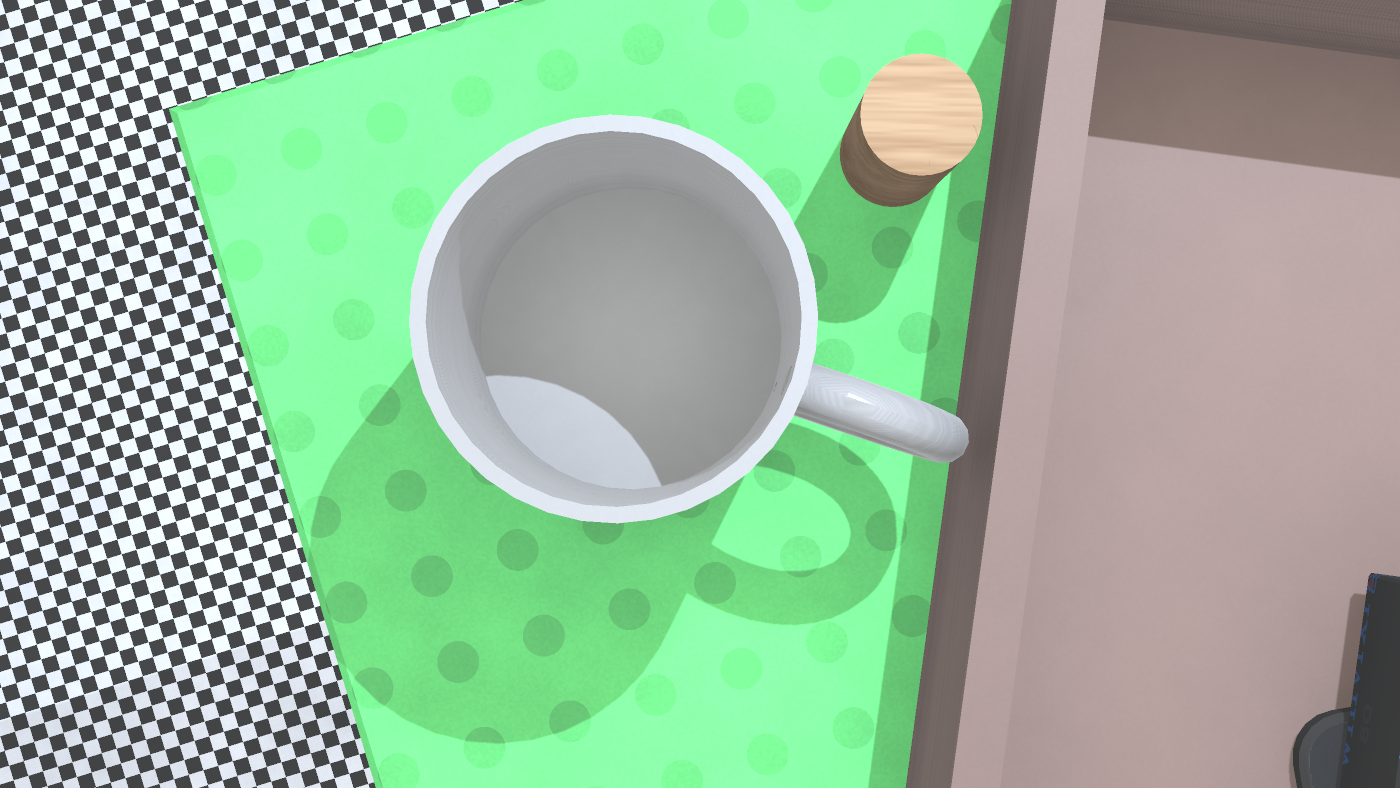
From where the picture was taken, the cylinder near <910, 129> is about 17.0 inches away.
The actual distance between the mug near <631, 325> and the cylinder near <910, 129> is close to 3.6 inches.
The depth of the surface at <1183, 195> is 19.5 inches.
